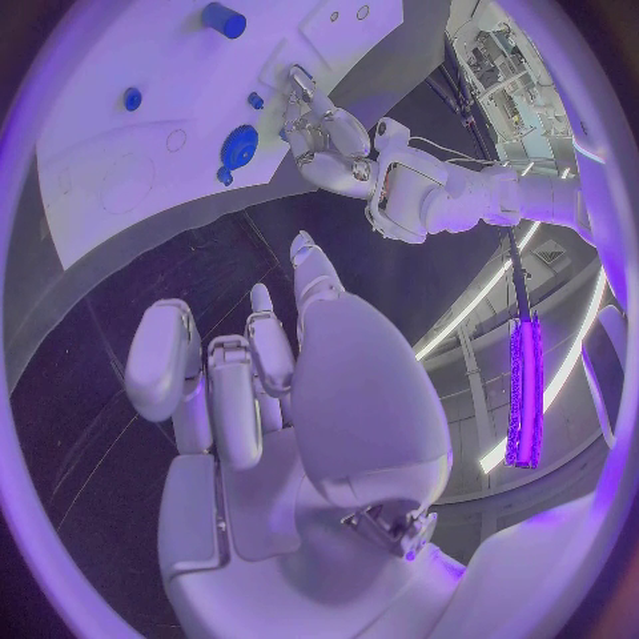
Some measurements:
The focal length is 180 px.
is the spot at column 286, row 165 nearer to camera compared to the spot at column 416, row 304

yes

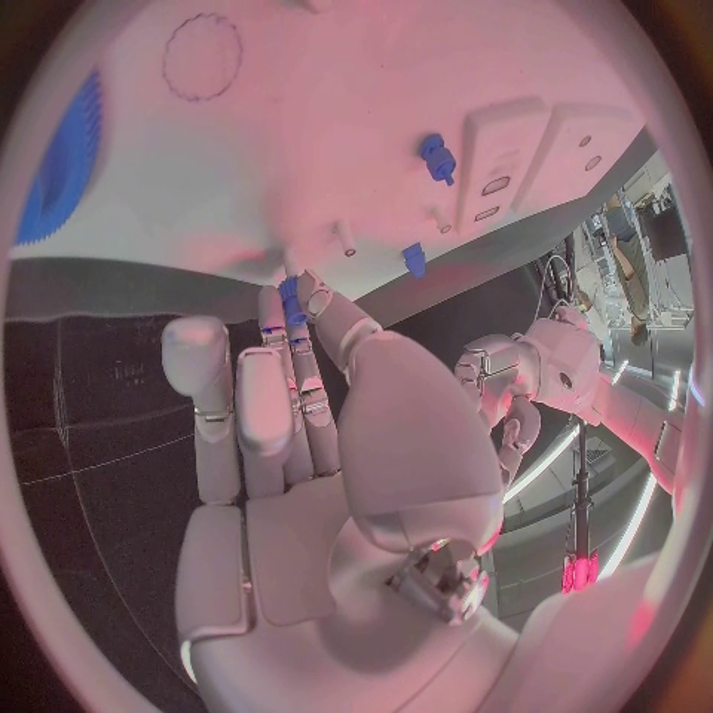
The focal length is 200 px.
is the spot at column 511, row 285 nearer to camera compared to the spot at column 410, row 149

no

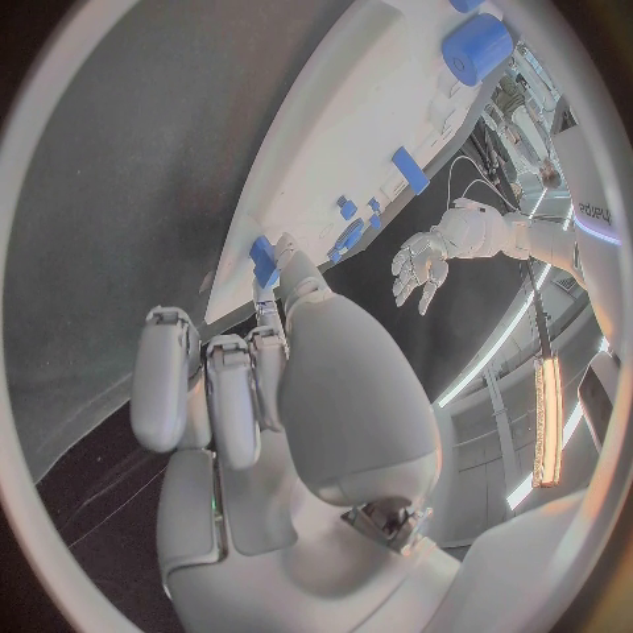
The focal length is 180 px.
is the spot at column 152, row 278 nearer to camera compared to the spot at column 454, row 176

yes

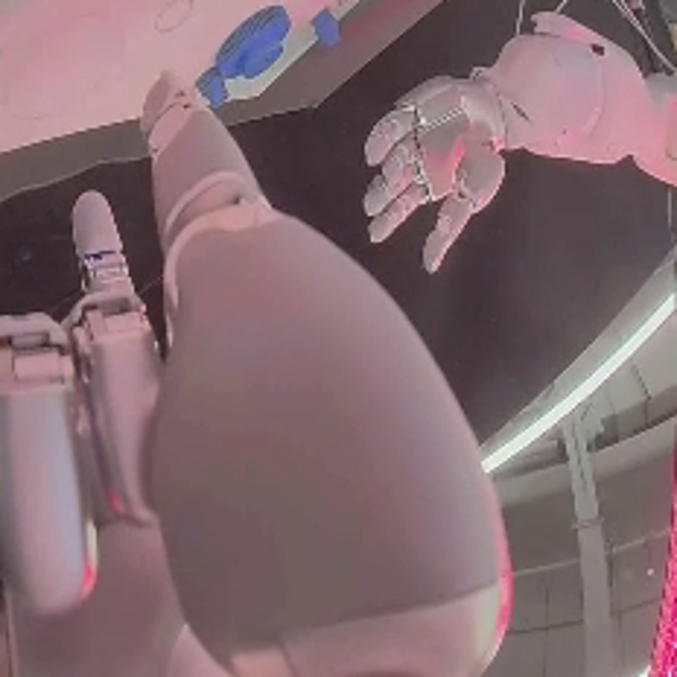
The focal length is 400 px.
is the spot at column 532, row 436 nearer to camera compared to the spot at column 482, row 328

no

